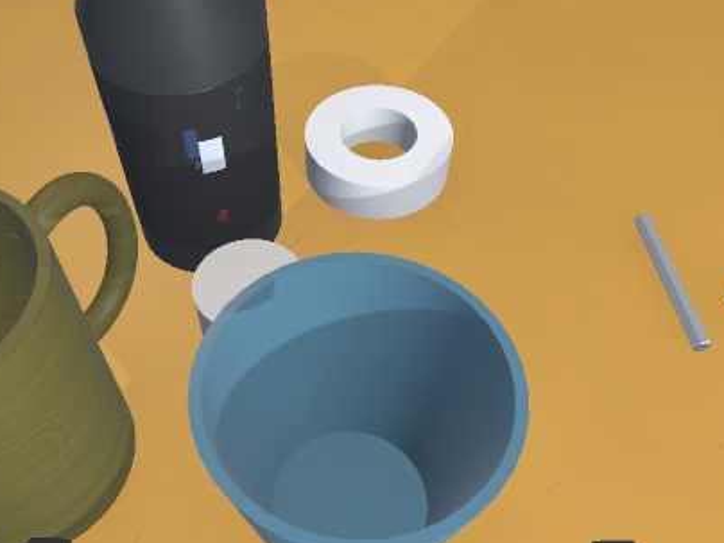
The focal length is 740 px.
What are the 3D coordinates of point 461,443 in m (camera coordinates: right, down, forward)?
(0.027, 0.047, 0.202)

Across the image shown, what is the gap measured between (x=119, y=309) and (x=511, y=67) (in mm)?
228

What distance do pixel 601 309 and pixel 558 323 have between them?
0.02 meters

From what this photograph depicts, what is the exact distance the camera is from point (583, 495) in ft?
0.78

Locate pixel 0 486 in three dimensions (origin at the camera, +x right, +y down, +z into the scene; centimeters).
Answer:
(-9.1, 5.4, 18.0)

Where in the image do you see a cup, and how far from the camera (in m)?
[357,414], 0.236 m

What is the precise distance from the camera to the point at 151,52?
0.21m

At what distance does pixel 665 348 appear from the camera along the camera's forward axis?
0.27 metres

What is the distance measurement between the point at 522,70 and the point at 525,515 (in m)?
0.22

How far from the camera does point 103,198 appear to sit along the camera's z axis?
21.5 cm

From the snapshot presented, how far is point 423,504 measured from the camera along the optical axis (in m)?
0.23

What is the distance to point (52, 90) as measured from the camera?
349mm

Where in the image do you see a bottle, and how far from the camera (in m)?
(180, 61), 0.209 m

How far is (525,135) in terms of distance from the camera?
1.114ft

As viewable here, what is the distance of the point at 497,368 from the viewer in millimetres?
179
